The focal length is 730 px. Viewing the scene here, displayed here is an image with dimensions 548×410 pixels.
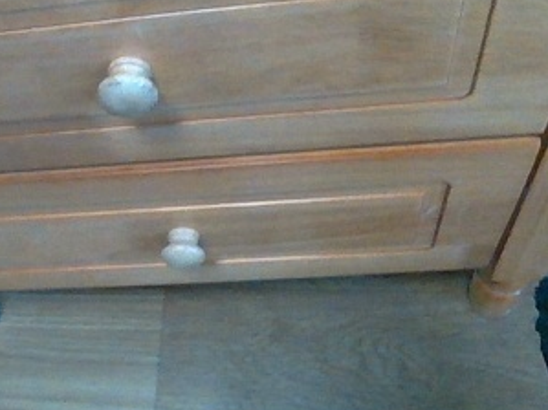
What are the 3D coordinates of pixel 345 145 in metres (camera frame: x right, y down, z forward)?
(0.033, -0.029, 0.356)

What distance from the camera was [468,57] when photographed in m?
0.304

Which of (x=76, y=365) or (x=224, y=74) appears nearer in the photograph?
(x=224, y=74)

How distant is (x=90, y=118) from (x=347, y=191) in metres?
0.141

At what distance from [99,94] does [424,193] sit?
18.6 cm

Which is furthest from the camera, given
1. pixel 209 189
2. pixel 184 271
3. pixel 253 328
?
pixel 253 328

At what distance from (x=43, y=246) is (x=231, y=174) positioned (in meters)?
0.144

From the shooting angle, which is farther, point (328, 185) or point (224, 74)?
point (328, 185)

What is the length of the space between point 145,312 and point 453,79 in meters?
0.364

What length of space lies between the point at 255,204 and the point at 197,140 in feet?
0.220

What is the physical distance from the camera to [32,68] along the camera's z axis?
29.4cm

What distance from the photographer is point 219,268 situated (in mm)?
475

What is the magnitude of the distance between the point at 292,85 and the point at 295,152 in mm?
56

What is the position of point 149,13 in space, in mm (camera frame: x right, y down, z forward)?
(-47, -73, 271)

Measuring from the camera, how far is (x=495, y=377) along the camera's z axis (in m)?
0.560

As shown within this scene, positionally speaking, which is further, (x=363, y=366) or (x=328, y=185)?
(x=363, y=366)

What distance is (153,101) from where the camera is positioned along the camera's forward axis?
0.969 feet

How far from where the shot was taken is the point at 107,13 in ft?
0.884

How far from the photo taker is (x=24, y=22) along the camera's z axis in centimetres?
27.2

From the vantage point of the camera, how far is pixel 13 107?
316mm

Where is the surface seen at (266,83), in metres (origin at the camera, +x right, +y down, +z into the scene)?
(-0.004, -0.052, 0.310)

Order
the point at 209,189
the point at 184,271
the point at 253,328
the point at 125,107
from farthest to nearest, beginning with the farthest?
the point at 253,328, the point at 184,271, the point at 209,189, the point at 125,107

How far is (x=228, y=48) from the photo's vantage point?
11.43 inches
